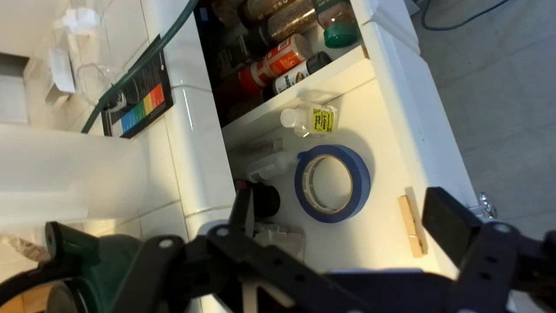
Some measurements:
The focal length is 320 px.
If this photo were flipped upside down, would the translucent bottle @ <311, 118> appear below the blue tape roll? yes
Viewed upside down, would the translucent bottle @ <311, 118> look higher in the photo than the blue tape roll? no
